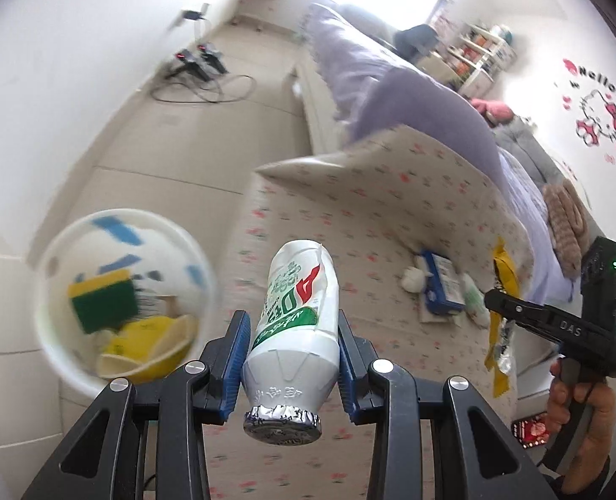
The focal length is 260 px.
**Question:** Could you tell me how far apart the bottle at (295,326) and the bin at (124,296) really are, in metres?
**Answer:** 0.255

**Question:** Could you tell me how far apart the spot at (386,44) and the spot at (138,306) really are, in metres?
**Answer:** 2.332

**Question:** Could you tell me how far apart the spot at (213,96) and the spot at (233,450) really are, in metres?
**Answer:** 1.140

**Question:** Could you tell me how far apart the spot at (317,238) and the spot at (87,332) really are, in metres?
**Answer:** 0.297

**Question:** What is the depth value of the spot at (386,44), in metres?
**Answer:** 1.555

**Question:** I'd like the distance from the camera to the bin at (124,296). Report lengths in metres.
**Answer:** 0.239

